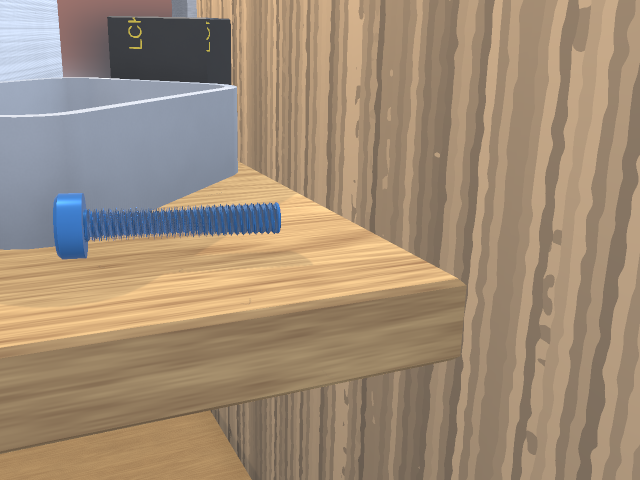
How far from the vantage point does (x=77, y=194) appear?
239 mm

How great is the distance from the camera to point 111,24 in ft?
1.390

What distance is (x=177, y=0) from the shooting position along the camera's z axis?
263.5cm

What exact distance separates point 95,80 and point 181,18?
0.067 meters

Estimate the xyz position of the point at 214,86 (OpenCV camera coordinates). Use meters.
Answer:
(-0.060, -0.088, 0.398)

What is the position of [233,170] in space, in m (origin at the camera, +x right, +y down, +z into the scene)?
(-0.048, -0.039, 0.388)

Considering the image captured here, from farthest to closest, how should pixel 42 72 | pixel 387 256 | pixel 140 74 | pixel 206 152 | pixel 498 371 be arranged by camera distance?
pixel 42 72, pixel 498 371, pixel 140 74, pixel 206 152, pixel 387 256

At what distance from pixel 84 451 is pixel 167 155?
98.4 centimetres

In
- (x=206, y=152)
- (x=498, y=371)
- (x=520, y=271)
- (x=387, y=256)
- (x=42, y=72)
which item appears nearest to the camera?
(x=387, y=256)

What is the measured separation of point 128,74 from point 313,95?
34.3 cm

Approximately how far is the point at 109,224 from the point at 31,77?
474mm

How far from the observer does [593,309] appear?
0.421 metres

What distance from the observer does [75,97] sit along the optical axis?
42.4 cm

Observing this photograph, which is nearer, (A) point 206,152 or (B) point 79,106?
(A) point 206,152

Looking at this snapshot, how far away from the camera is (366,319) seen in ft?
0.721

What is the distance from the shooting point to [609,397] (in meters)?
0.416

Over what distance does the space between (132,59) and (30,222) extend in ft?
0.663

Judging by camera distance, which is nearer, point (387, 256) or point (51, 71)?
point (387, 256)

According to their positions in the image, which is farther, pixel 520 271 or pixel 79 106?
pixel 520 271

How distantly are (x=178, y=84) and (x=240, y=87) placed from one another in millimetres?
566

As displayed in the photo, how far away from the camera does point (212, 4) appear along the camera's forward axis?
103.5 cm

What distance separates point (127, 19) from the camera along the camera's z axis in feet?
1.372

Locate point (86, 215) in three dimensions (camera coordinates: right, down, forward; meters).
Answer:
(-0.080, -0.008, 0.239)
